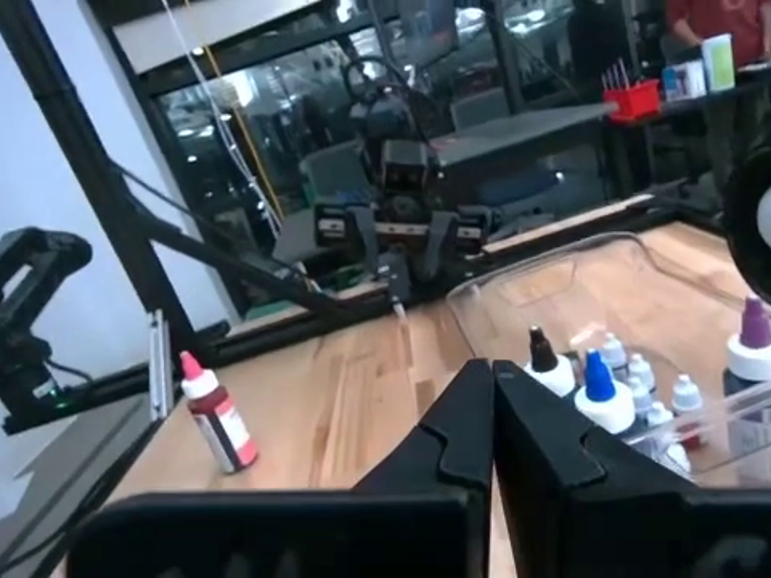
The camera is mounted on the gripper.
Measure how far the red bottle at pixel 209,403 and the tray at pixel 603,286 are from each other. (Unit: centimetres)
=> Approximately 44.0 cm.
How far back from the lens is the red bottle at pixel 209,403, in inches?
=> Approximately 17.9 in.
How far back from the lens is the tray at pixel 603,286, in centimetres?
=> Approximately 62.0 cm.
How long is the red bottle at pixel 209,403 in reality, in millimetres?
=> Approximately 119 mm.
